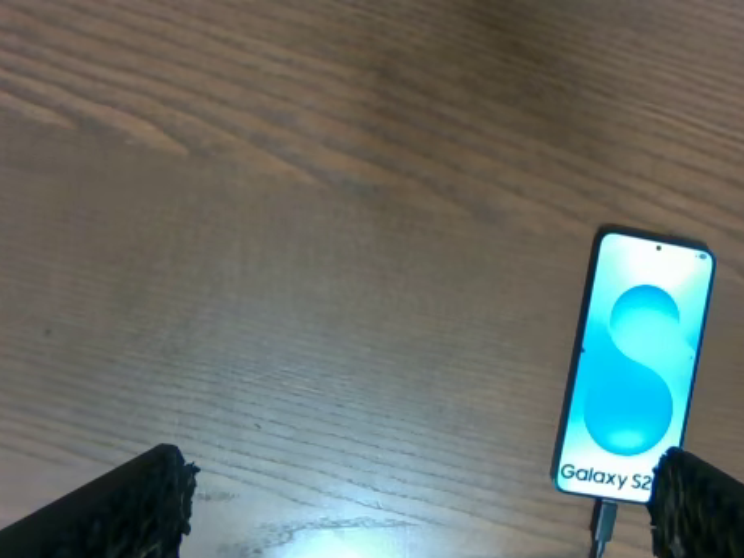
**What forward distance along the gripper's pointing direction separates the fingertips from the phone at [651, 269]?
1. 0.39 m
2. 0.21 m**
2. 0.21 m

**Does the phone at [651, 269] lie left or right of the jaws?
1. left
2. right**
2. right

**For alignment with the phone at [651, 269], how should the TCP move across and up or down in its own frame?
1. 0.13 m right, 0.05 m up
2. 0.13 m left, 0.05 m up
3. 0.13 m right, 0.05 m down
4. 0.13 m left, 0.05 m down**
3. 0.13 m right, 0.05 m down

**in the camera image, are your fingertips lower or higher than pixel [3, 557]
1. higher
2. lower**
1. higher

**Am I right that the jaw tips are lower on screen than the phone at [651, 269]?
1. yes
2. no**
1. yes

